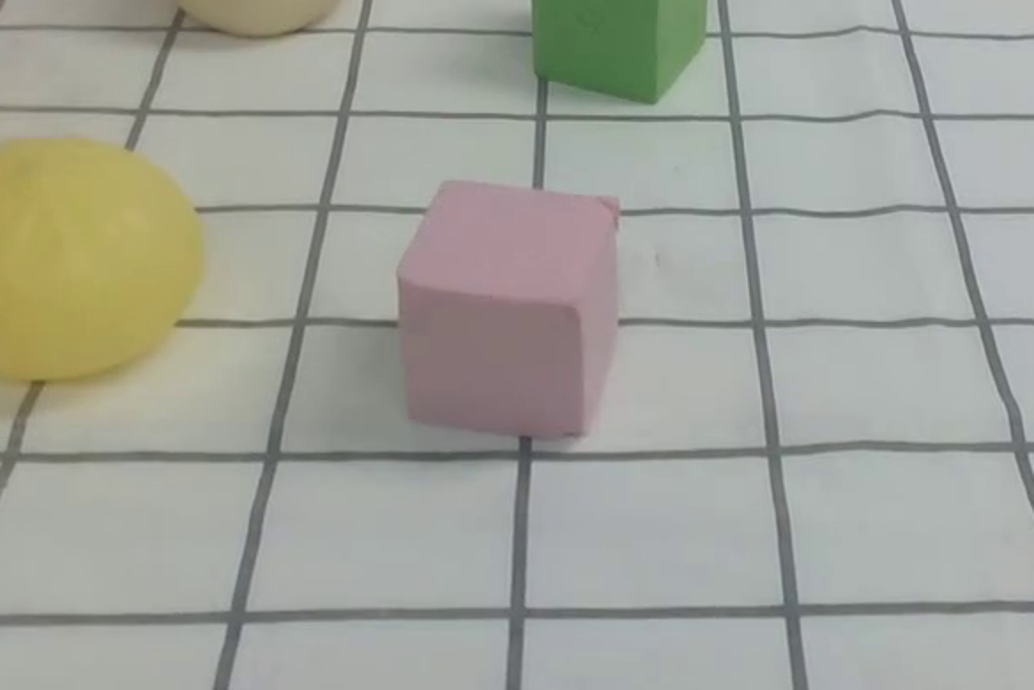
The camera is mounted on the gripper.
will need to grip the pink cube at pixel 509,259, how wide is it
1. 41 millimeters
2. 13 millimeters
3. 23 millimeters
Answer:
1. 41 millimeters
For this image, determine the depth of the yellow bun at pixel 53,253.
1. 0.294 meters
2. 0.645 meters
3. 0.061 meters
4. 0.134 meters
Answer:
1. 0.294 meters
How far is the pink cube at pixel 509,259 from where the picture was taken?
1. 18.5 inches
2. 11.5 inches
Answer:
2. 11.5 inches
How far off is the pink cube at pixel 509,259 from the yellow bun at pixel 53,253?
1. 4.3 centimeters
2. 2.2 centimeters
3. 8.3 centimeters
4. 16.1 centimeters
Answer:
3. 8.3 centimeters
